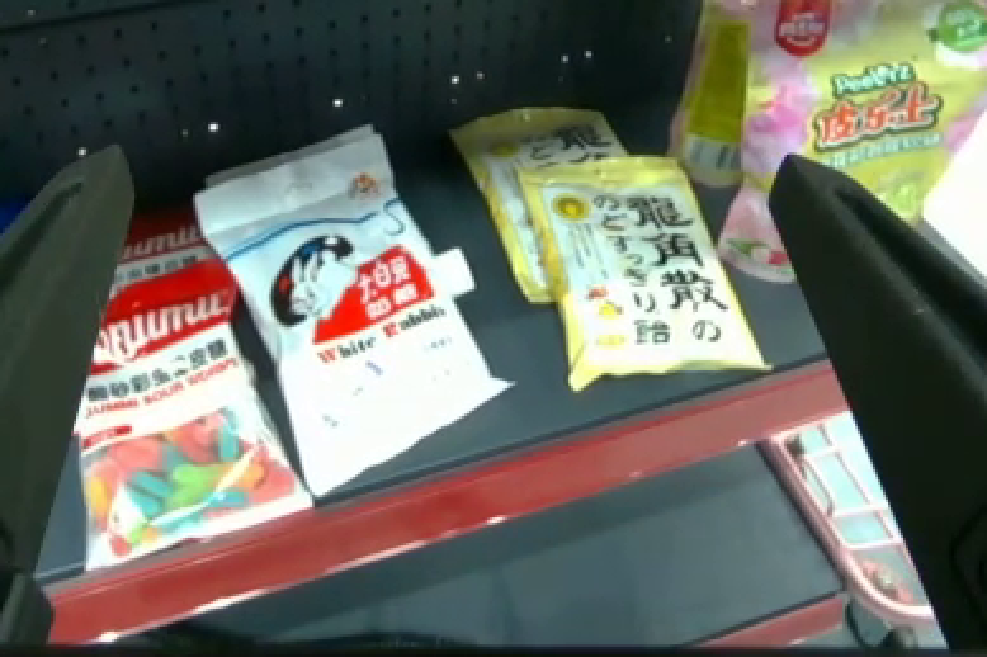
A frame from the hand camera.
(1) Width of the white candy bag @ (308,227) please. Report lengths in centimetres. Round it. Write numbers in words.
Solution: twelve centimetres
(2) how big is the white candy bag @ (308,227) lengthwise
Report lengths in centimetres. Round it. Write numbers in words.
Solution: twenty-one centimetres
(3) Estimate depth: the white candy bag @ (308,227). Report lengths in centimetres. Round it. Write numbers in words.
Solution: fifty-seven centimetres
